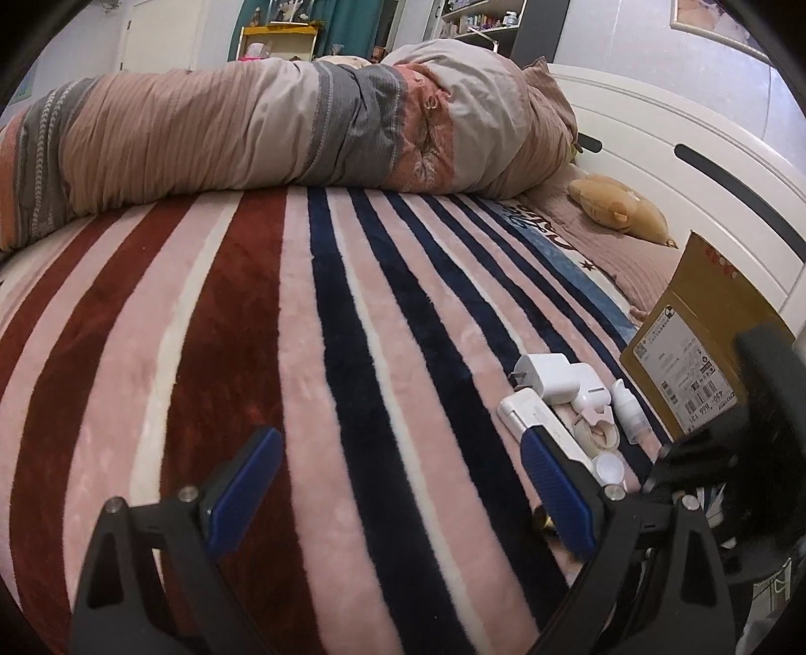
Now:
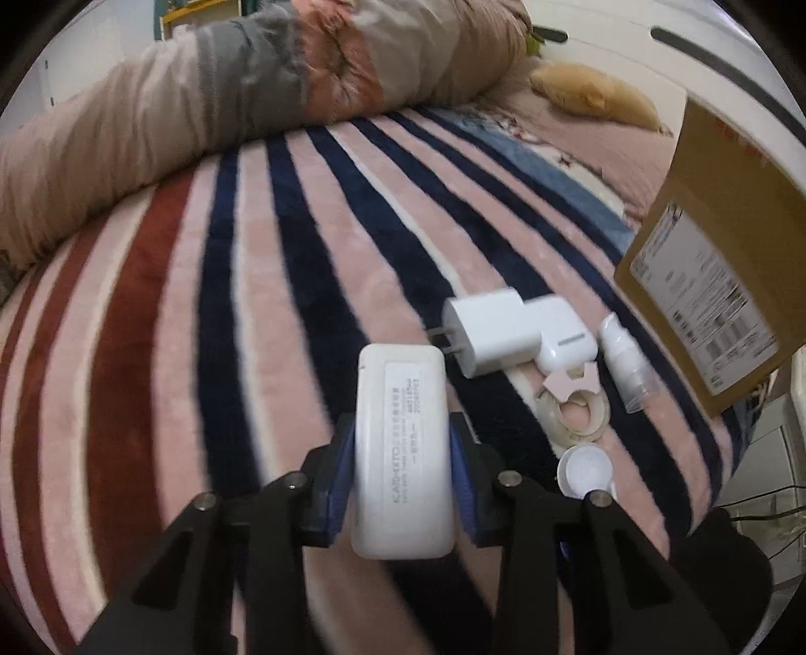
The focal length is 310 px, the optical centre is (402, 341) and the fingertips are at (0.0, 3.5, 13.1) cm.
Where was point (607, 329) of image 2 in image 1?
[617, 388]
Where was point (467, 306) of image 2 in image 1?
[536, 358]
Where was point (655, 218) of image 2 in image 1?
[655, 315]
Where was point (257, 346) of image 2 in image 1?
[387, 357]
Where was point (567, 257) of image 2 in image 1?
[590, 341]
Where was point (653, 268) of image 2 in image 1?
[650, 351]
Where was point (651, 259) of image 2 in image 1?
[649, 344]
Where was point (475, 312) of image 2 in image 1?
[542, 363]
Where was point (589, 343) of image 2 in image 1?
[606, 394]
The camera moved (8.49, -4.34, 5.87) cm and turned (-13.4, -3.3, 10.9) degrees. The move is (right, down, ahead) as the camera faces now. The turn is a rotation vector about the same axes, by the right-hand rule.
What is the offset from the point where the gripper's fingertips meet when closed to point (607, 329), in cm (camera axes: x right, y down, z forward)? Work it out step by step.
Same point in image 1: (617, 388)
Lens distortion: significant, but it mostly cancels in the depth
With the camera's turn undone = (617, 388) rotated by (13.4, 3.3, -10.9) degrees = (645, 271)
Parallax in y = 271 - 329 = -58 px
Pixels from centre = 271 - 341 = -70 px
Depth = (focal length · move down - pixels from centre · move ahead) / parallax = (310 · (-4.34) - (-70) · 5.87) / (-58) = (-1345.4 - (-410.9)) / (-58) = -934.5 / (-58) = 16.1 cm
Right of the camera ≈ 12.7 cm
Down from the camera ≈ -0.7 cm
From the fingertips = (right, down, depth) - fingertips = (12.7, -0.7, 16.1) - (0.0, 3.5, 13.1) = (12.7, -4.2, 3.0) cm
Between the fingers? no
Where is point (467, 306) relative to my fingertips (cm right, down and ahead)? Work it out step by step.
Same point in image 1: (536, 358)
Lens distortion: too large to triangulate
Estimated depth ≈ 16.7 cm
Right of the camera = (x - centre x) · depth / focal length = (467 - 402) · 16.7 / 310 = 3.5 cm
Down from the camera = (y - centre y) · depth / focal length = (306 - 341) · 16.7 / 310 = -1.9 cm
From the fingertips = (right, down, depth) - fingertips = (3.5, -1.9, 16.7) - (0.0, 3.5, 13.1) = (3.5, -5.4, 3.6) cm
Between the fingers? no
